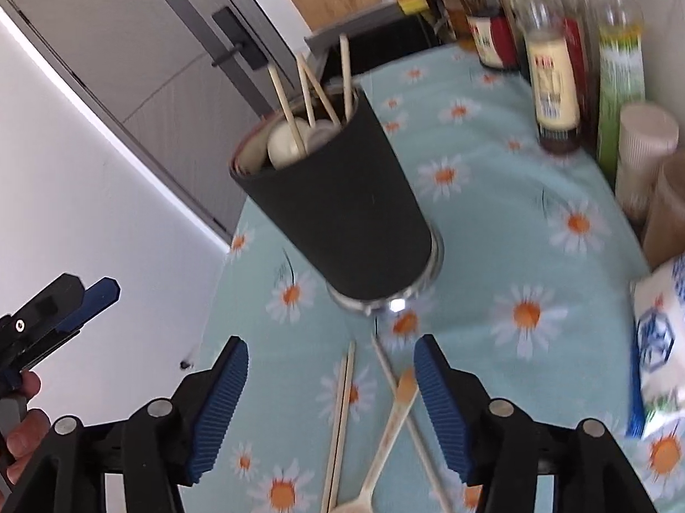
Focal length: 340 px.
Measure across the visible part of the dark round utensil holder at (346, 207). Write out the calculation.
Actual size ≈ 9.5 cm
Opposite edges: (284, 234), (404, 174)
Size in the image = √((404 - 284)² + (234 - 174)²) = 134 px
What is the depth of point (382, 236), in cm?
23.5
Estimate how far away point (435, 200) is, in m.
0.333
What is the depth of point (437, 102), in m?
0.439
